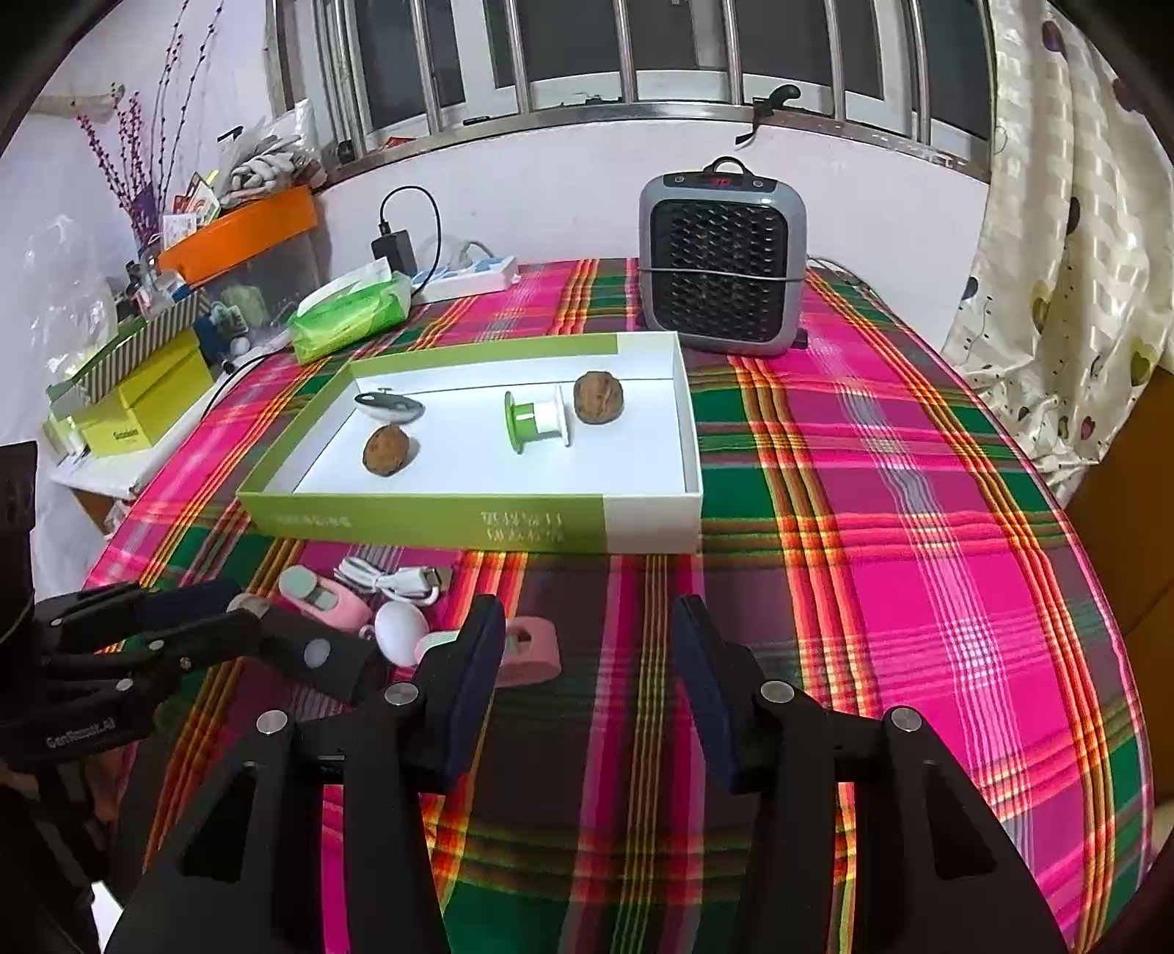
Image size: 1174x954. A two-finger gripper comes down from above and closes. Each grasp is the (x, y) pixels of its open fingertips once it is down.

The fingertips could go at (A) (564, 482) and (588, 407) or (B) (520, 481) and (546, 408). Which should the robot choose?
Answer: B

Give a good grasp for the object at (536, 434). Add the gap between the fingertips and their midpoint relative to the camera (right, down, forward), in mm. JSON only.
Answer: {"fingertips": [[479, 429], [611, 449]], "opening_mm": 81, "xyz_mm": [-23, -29, 243]}

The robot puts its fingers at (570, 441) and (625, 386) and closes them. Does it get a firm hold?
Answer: No

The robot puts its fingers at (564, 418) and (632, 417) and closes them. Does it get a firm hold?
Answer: No

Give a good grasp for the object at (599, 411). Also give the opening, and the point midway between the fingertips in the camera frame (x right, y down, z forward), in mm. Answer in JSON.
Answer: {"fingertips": [[557, 398], [648, 426]], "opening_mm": 63, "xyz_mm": [10, -47, 259]}

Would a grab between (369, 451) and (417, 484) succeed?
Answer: Yes

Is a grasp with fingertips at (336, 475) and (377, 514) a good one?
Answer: No

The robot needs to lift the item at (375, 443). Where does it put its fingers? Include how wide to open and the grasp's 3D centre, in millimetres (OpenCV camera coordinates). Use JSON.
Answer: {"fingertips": [[346, 492], [432, 436]], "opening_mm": 63, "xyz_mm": [-113, -17, 246]}

